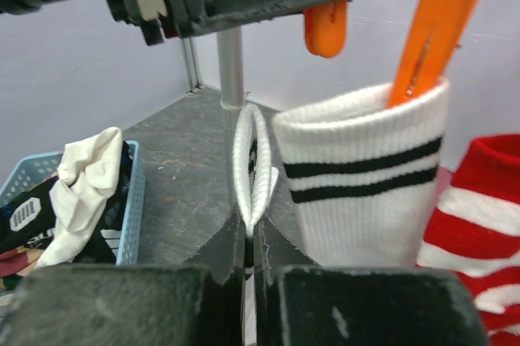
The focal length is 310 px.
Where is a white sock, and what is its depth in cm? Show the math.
Pixel: (85, 186)
Opposite edges: (51, 189), (104, 207)
Apparent span = √((104 − 51)² + (207 − 189)²) = 56 px
Physical span ≈ 7.9 cm
Distance = focal length × physical span ÷ apparent span = 310 × 7.9 ÷ 56 = 43.7 cm
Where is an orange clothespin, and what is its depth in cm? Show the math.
Pixel: (442, 15)
Opposite edges: (407, 41), (449, 59)
Apparent span = √((449 − 407)² + (59 − 41)²) = 46 px
Physical span ≈ 1.6 cm
Distance = focal length × physical span ÷ apparent span = 310 × 1.6 ÷ 46 = 10.8 cm
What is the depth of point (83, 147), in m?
0.469
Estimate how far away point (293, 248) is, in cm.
9.0
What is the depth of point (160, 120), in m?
0.790
